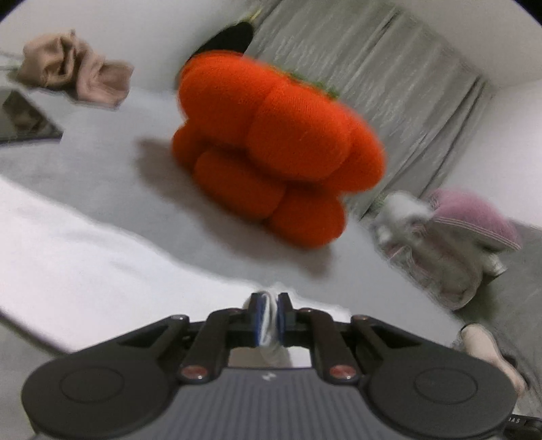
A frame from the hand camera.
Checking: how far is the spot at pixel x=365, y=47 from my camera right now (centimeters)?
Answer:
Around 172.6cm.
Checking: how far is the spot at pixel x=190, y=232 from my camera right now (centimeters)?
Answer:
Around 24.3cm.
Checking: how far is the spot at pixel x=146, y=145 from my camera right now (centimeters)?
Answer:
Around 36.5cm.
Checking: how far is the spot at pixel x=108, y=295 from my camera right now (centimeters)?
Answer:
Around 12.5cm.
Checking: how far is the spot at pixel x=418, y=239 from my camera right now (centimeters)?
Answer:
Around 83.0cm.
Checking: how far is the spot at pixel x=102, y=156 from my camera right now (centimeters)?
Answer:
Around 24.7cm.
